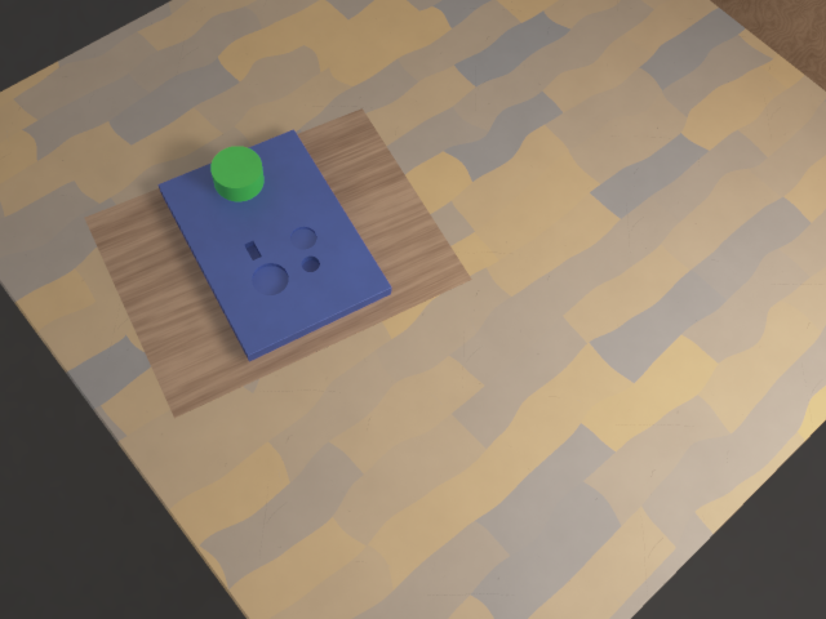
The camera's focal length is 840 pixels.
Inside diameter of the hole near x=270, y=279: 3.6 centimeters
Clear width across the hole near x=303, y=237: 2.7 centimeters
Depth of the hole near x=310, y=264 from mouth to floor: 0.9 centimeters
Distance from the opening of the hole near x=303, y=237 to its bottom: 0.4 centimeters
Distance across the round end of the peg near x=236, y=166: 5.3 centimeters
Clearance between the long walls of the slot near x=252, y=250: 1.0 centimeters
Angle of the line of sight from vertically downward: 26°
